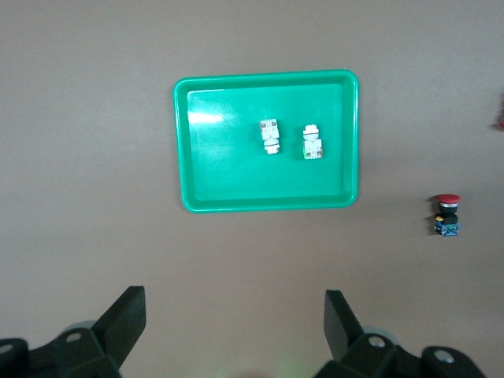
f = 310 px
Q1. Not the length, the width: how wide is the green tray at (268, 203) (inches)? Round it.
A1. I'd estimate 13 inches.

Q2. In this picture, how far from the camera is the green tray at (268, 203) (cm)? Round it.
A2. Looks like 60 centimetres.

